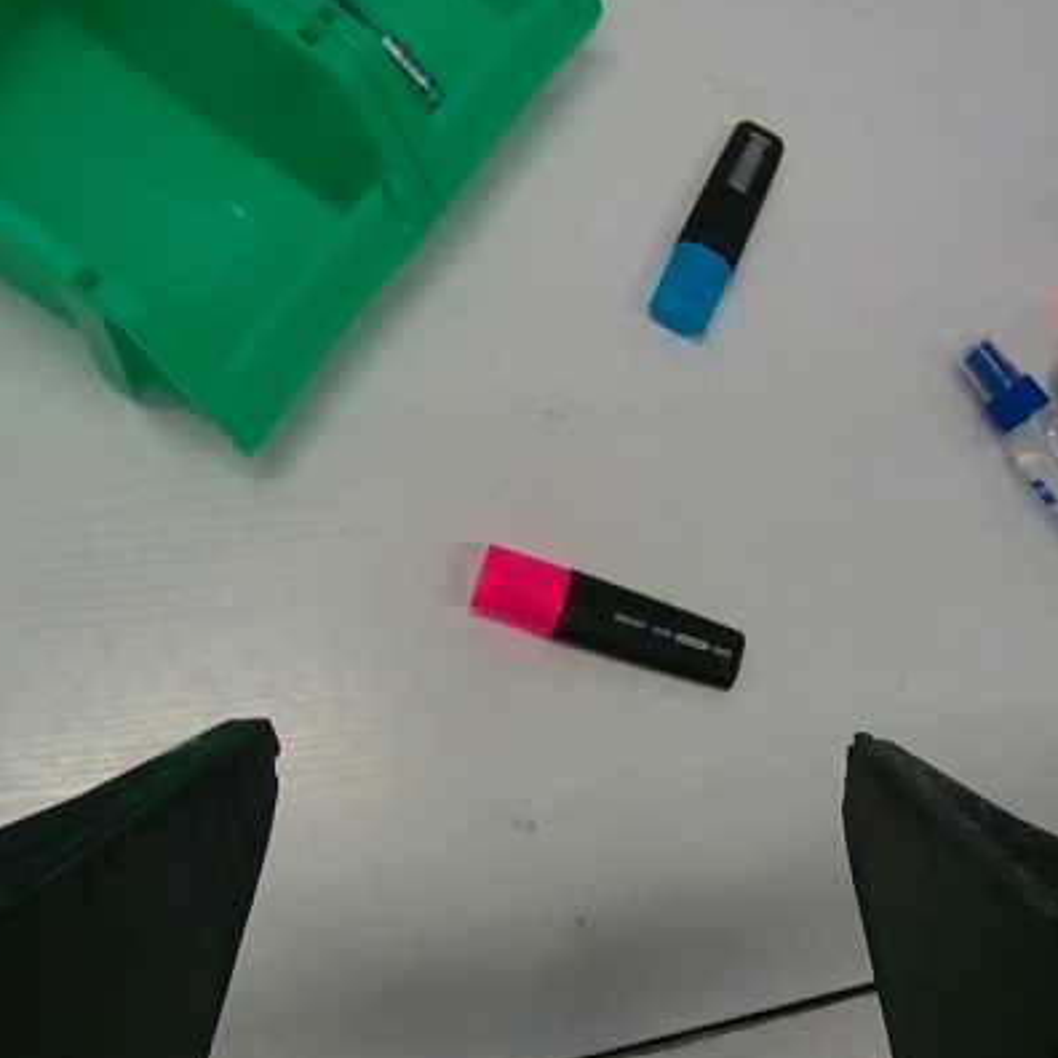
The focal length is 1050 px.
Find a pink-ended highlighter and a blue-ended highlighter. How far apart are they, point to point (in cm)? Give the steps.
Pink-ended highlighter: at (533, 594), depth: about 38.3 cm
Blue-ended highlighter: at (722, 215), depth: about 43.6 cm
Offset across the image: about 17.7 cm
Depth offset = 43.6 - 38.3 = 5.3 cm
Distance = sqrt(offset across the image^2 + depth offset^2) = sqrt(17.7^2 + 5.3^2) = 18.5 cm
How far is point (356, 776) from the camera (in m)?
0.372
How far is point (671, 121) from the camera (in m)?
0.456
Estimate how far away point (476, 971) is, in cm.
36.8
